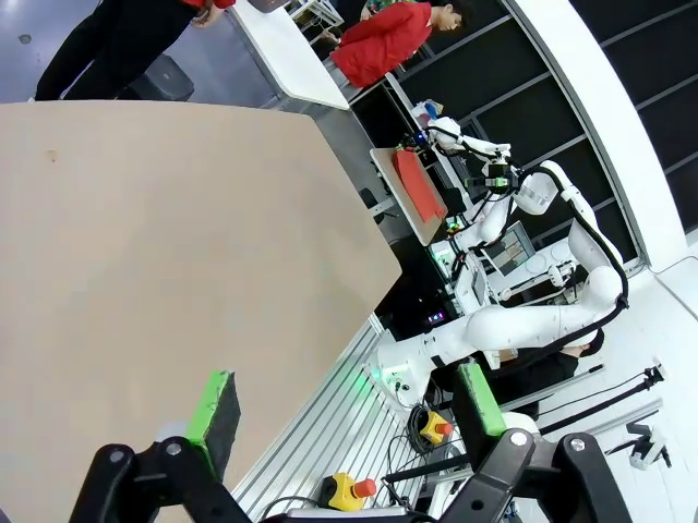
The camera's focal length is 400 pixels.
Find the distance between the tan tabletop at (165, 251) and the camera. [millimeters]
520

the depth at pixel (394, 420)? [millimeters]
1087

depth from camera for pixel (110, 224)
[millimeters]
454

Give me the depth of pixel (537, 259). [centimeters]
308.8

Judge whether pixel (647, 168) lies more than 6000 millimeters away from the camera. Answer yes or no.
No.

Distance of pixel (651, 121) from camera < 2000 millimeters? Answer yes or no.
No.

